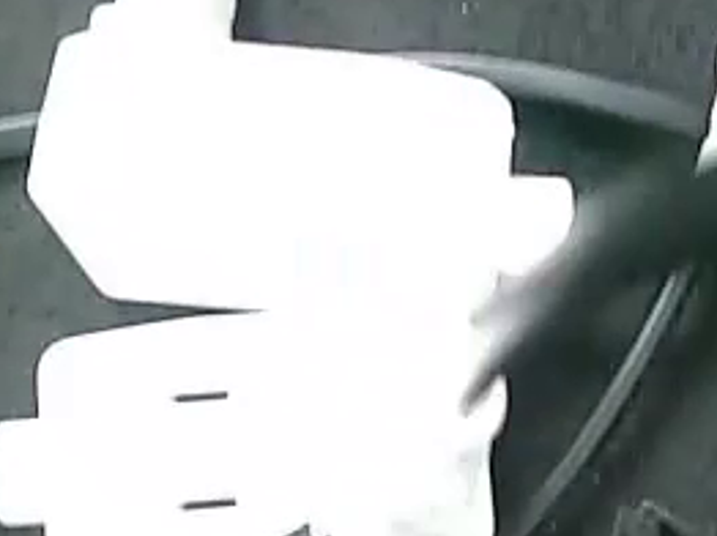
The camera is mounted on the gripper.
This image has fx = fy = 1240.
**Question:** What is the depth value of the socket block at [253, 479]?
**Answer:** Somewhere near 146mm.

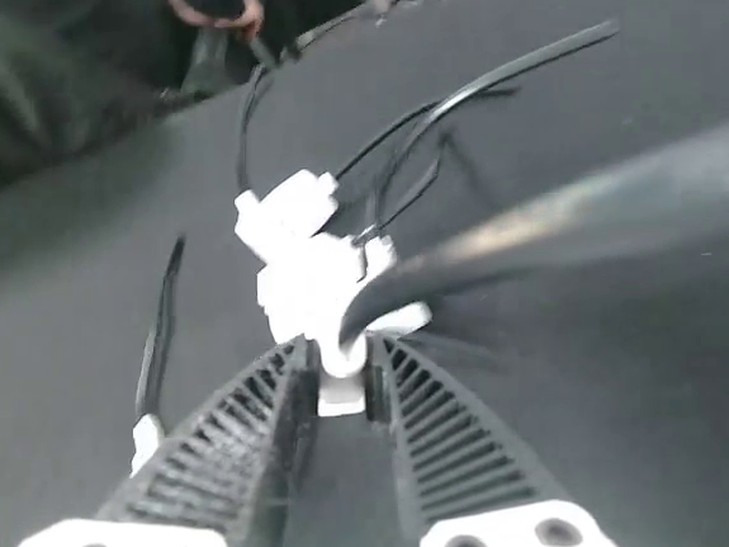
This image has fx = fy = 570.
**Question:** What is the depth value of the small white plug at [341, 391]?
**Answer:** Somewhere near 133mm.

